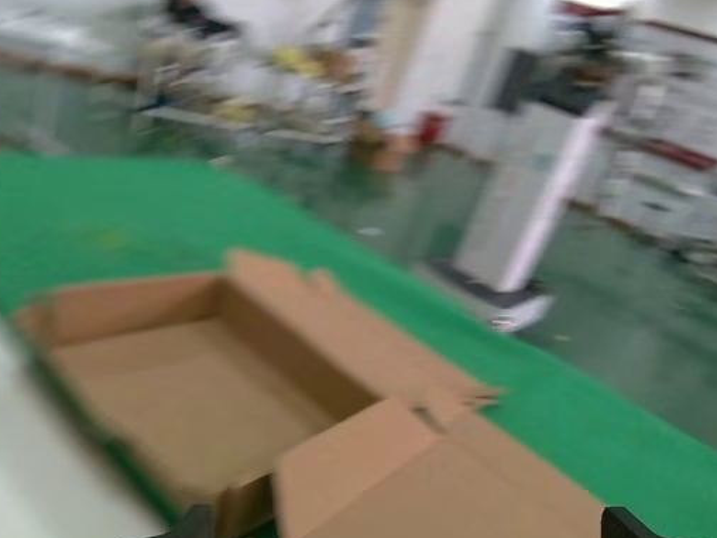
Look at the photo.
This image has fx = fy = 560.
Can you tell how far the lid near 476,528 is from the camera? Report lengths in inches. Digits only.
14.1
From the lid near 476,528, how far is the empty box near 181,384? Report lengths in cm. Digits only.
27.0
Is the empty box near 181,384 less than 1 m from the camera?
yep
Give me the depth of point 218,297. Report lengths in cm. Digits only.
58.4
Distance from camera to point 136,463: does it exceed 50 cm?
nope
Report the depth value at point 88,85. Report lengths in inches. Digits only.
196.0
